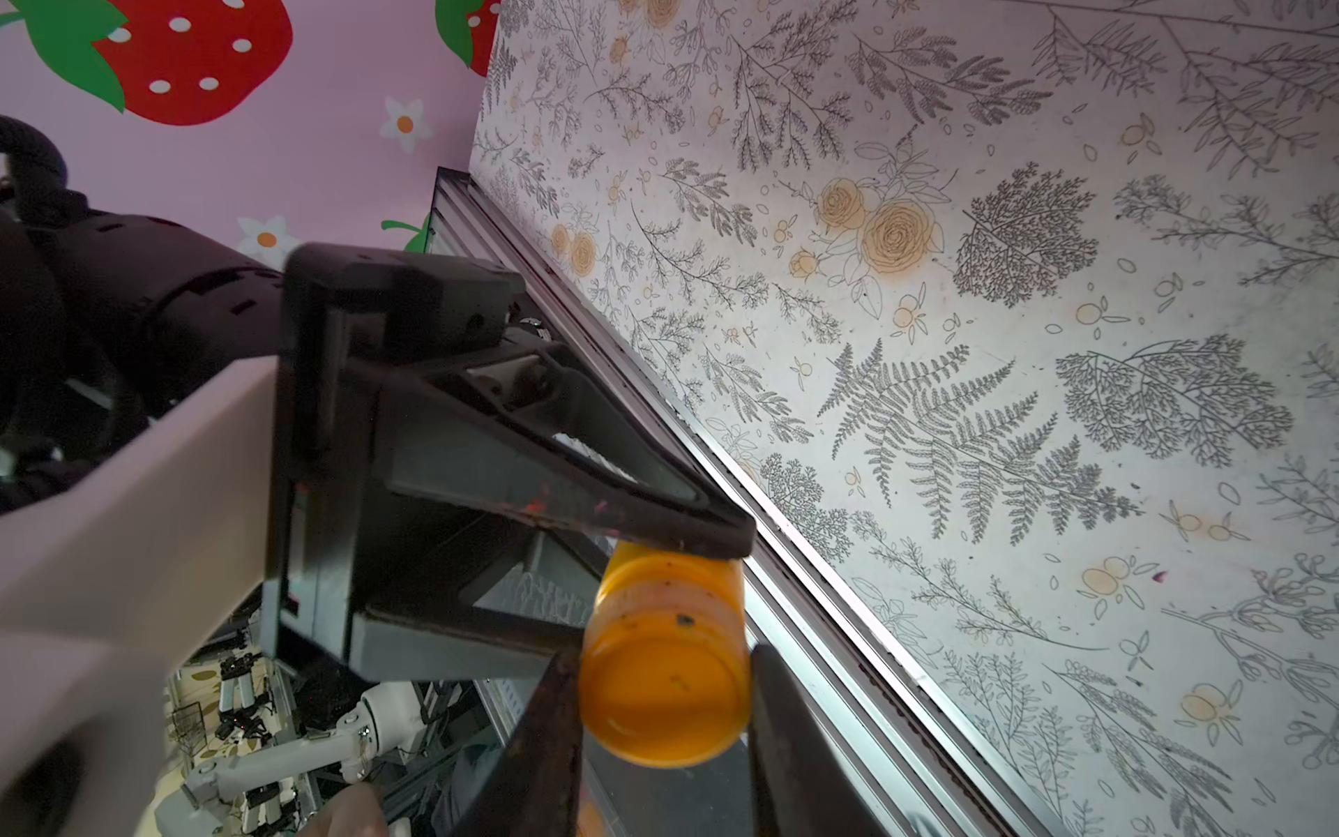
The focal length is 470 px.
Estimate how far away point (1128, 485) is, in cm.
22.0
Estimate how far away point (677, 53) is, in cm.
36.2
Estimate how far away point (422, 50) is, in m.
0.55
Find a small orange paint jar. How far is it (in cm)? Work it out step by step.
Location: (662, 684)
Edges: (584, 648), (749, 668)
Size in the image = sqrt((749 - 584)**2 + (668 - 648)**2) = 166 px
Actual size ~ 2.8 cm
Distance = focal length * actual size / size in the image = 470 * 2.8 / 166 = 7.9 cm
